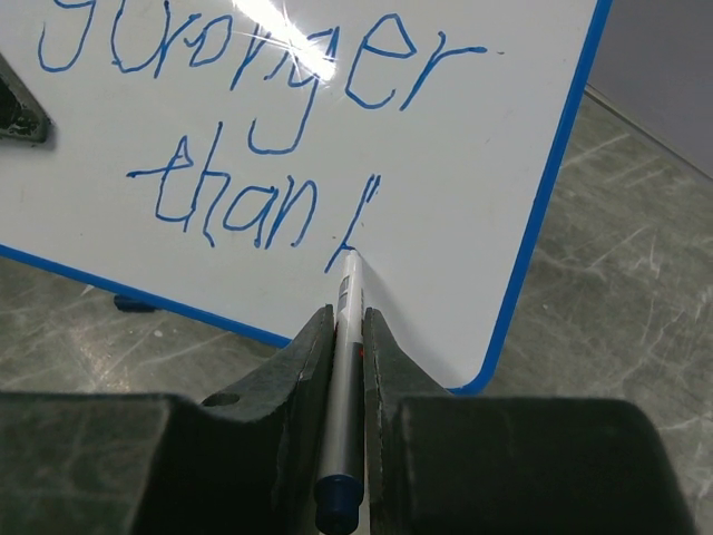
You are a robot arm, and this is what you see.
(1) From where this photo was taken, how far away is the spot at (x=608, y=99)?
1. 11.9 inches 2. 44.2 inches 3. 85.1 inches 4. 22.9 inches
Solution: 4
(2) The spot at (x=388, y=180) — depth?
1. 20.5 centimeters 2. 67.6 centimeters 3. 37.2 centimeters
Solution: 1
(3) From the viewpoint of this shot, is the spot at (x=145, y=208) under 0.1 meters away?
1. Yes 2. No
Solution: 2
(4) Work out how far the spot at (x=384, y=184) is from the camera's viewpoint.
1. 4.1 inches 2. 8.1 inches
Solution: 2
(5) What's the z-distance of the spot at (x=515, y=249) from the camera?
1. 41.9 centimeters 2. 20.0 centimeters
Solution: 2
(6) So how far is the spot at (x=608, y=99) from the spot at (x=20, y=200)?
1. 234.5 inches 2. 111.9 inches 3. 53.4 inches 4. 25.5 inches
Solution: 4
